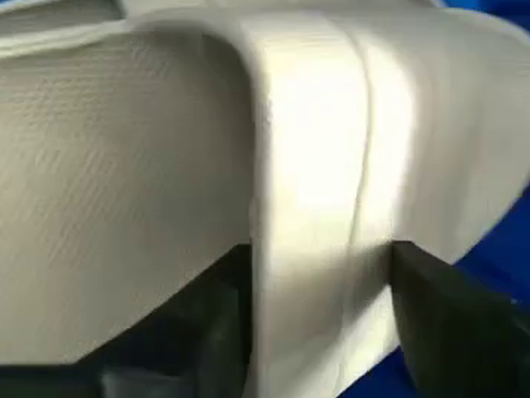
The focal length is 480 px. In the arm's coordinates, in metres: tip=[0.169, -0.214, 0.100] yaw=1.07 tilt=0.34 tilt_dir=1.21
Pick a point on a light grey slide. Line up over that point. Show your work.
Light grey slide: pixel (40, 170)
Where the gripper would land: (329, 262)
Error right in the picture: about -0.064 m
Error up in the picture: about 0.012 m
Picture right, in the arm's axes = (cos(yaw), sin(yaw)) = (cos(1.07), sin(1.07)) = (0.480, 0.877)
Picture up, in the arm's axes = (-sin(yaw), cos(yaw)) = (-0.877, 0.480)
Move = error right * picture right + error up * picture up = -0.064 * (0.480, 0.877) + 0.012 * (-0.877, 0.480) = (-0.041, -0.050) m
New position = tip + move = (0.169, -0.214) + (-0.041, -0.050) = (0.128, -0.264) m
Length of the move = sqrt((-0.041)^2 + (-0.050)^2) = 0.065 m
Already lined up (within 0.02 m)? 0.065 >= 0.02, so no
